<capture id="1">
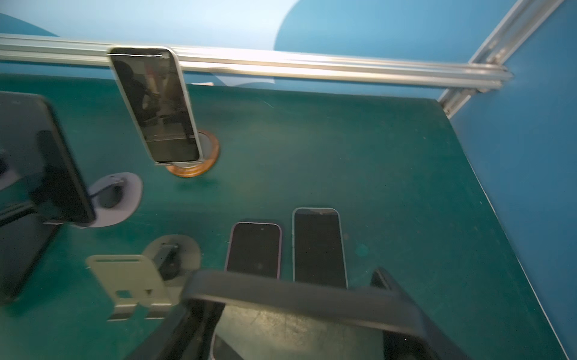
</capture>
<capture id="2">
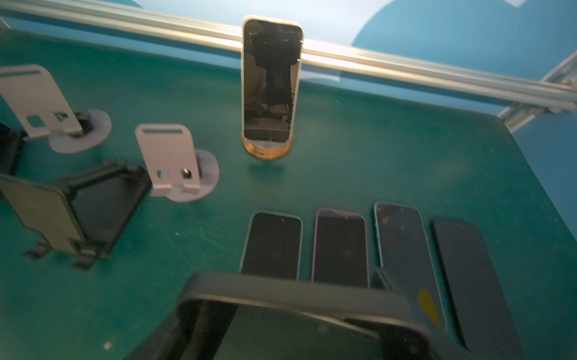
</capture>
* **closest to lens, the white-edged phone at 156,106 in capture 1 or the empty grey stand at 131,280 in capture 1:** The empty grey stand.
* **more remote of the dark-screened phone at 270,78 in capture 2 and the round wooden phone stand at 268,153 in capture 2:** The round wooden phone stand.
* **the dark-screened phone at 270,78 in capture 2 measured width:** 7.0 centimetres.
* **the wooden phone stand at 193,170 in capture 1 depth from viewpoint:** 33.6 centimetres.
